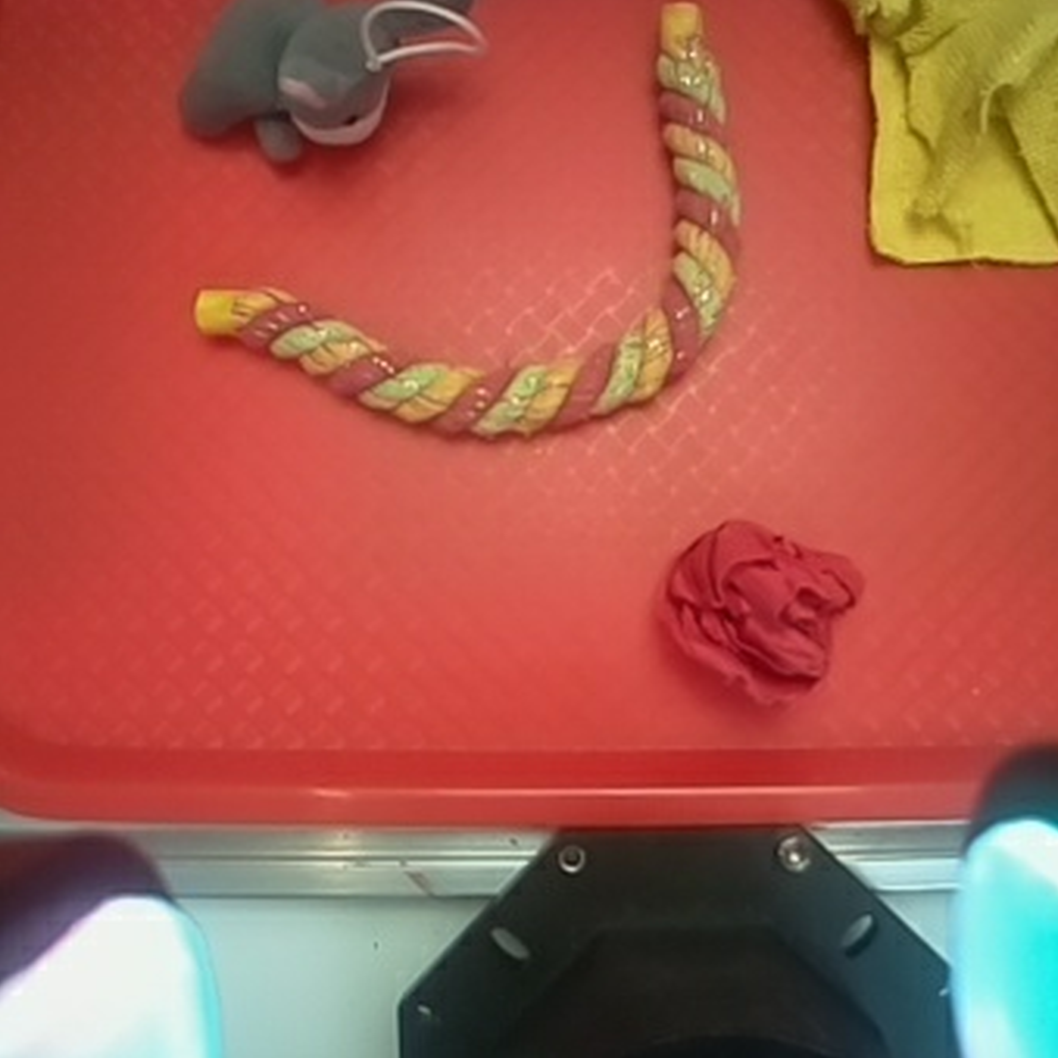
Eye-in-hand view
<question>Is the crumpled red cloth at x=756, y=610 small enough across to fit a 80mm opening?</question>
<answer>Yes.</answer>
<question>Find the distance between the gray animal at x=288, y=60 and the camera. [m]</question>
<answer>About 0.254m.</answer>
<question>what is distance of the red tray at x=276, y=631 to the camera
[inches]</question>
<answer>About 11.2in.</answer>
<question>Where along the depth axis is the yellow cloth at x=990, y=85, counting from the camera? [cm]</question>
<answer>About 27.1cm.</answer>
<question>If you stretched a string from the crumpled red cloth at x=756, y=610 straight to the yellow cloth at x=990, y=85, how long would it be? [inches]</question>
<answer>About 6.1in.</answer>
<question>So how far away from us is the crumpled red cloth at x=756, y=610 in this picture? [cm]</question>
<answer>About 25.2cm.</answer>
